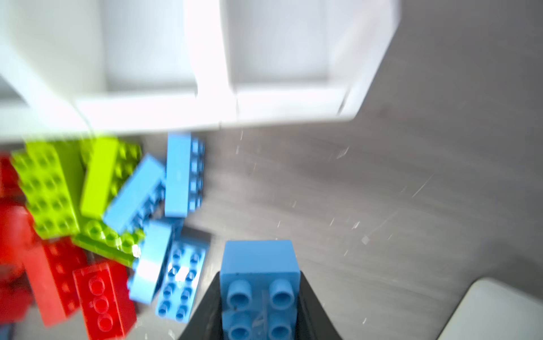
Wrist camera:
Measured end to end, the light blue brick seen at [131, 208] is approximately 7 centimetres.
